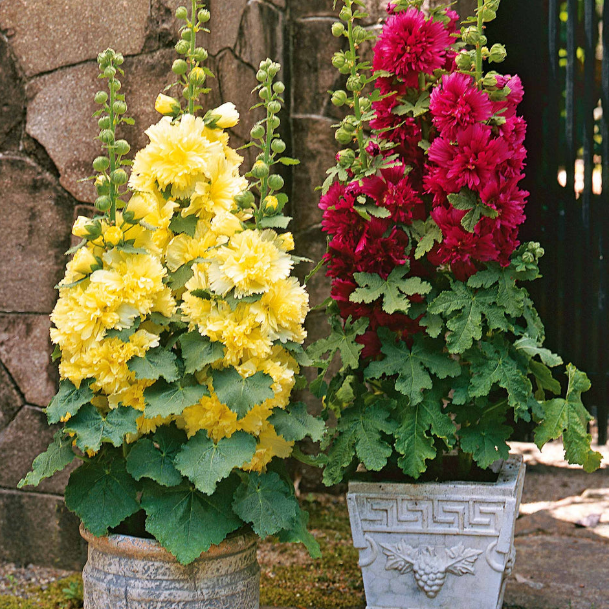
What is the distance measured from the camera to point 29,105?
2.68 m

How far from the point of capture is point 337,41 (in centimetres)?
321

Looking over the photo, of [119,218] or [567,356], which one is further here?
[567,356]

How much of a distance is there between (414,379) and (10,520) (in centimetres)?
142

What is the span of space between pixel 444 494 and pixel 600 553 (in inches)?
42.3

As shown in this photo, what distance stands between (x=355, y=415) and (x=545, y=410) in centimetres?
48

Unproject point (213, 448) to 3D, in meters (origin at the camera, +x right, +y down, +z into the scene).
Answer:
(-0.19, 0.30, 1.86)

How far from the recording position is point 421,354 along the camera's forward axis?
2218 millimetres

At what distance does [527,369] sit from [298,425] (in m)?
0.67

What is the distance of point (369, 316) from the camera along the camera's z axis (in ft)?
7.53

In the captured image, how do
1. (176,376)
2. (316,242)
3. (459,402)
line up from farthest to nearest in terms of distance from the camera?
(316,242)
(459,402)
(176,376)

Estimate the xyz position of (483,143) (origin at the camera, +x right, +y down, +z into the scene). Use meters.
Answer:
(0.42, -0.38, 2.08)

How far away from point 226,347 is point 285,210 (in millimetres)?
1450

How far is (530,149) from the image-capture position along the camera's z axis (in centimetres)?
333

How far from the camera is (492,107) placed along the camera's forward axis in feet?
7.14

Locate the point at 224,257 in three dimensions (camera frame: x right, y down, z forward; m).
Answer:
(-0.16, -0.10, 1.84)

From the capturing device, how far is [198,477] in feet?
5.87

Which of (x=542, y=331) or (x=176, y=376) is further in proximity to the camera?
(x=542, y=331)

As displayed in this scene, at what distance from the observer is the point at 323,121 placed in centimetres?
325

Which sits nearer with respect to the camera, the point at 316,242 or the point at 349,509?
the point at 349,509

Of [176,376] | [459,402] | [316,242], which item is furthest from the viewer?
[316,242]

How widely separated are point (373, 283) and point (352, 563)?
1096mm

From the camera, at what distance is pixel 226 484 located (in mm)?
1941
